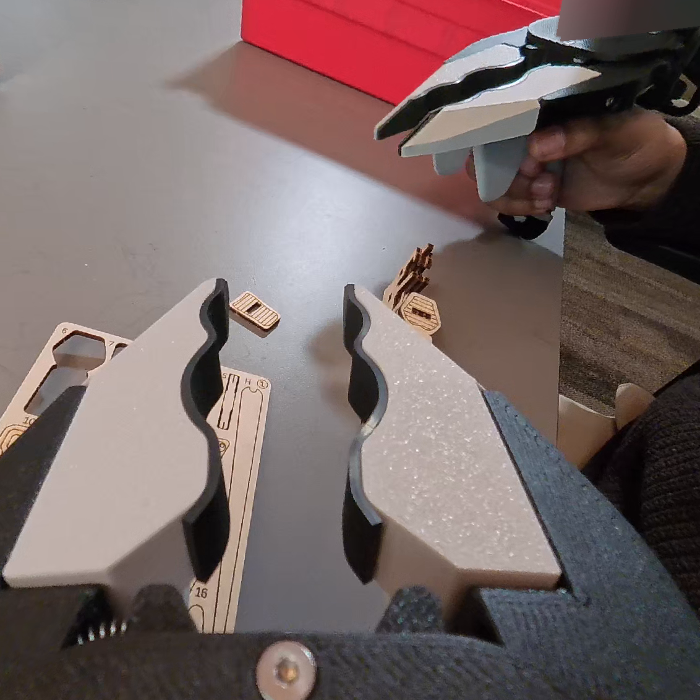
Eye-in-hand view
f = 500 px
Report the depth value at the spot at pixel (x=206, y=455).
0.077 m
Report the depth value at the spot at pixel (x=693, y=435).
0.250 m
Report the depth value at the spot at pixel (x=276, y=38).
0.433 m
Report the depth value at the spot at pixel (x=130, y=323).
0.210 m
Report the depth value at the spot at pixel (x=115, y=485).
0.071 m
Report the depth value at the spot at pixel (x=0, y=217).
0.223 m
